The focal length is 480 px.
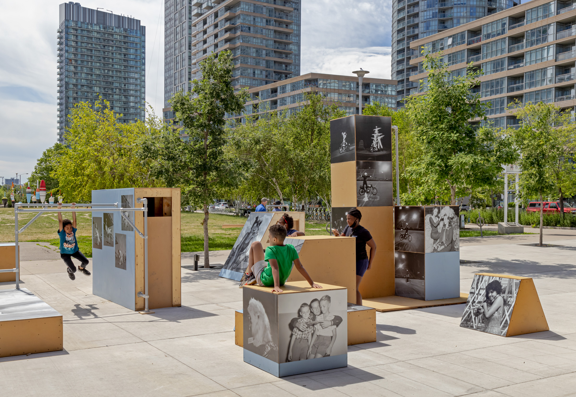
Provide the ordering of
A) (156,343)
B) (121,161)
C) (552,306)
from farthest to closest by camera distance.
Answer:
(121,161)
(552,306)
(156,343)

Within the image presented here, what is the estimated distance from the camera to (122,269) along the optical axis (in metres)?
9.93

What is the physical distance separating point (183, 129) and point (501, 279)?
1704 centimetres

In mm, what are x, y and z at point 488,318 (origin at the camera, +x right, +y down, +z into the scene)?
(3294, 1967, 7926)

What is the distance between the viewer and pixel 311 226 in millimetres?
38469

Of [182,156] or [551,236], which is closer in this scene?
[182,156]

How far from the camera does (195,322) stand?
8555 millimetres

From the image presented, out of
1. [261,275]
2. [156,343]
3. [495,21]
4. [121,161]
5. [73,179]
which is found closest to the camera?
[261,275]

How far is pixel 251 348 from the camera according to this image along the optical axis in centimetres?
604

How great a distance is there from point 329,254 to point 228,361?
2645 mm

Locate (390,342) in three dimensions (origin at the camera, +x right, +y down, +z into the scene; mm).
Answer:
(1542, 2167, 7250)

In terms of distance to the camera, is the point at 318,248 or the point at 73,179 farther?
the point at 73,179

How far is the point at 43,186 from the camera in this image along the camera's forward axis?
29.2ft

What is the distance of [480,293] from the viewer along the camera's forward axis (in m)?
8.15

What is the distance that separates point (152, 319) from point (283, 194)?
3520 centimetres

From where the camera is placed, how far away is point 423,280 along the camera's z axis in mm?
10305

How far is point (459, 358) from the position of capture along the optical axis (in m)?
6.41

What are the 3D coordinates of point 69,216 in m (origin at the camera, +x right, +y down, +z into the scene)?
(-19.13, 1.60, 42.28)

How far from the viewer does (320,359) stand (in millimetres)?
5855

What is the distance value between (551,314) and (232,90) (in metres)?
10.9

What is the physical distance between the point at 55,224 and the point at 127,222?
36.7 metres

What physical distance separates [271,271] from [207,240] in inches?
414

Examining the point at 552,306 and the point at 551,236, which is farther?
the point at 551,236
